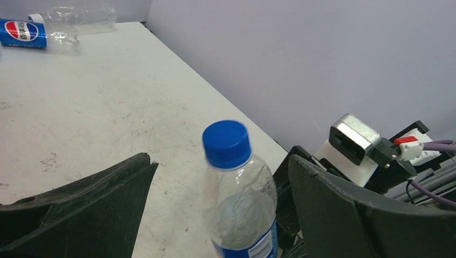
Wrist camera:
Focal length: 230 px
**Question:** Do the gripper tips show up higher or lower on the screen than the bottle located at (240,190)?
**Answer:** Higher.

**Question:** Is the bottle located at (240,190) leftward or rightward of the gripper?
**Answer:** Right.

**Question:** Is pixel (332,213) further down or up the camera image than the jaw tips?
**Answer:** Down.

